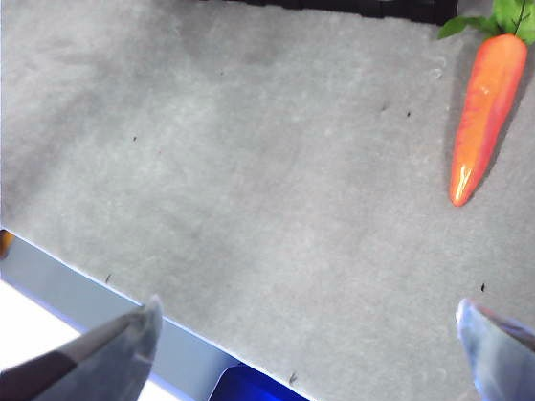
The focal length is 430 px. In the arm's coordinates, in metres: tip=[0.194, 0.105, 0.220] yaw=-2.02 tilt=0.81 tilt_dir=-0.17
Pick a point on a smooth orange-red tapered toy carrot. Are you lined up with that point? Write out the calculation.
Smooth orange-red tapered toy carrot: at (485, 113)
Spot straight below the gripper: (390, 371)
Gap right in the picture ≈ 0.089 m
Gap up in the picture ≈ 0.185 m
Picture right, in the arm's axes = (cos(yaw), sin(yaw)) = (cos(-2.02), sin(-2.02)) = (-0.434, -0.901)
Picture up, in the arm's axes = (-sin(yaw), cos(yaw)) = (0.901, -0.434)
Move = gap right × picture right + gap up × picture up = 0.089 × (-0.434, -0.901) + 0.185 × (0.901, -0.434) = (0.128, -0.160) m
New position = tip + move = (0.194, 0.105) + (0.128, -0.160) = (0.322, -0.055) m
Length of the move = √(0.128² + (-0.160)²) = 0.205 m
Lined up (within 0.02 m)? 0.205 ≥ 0.02, so no
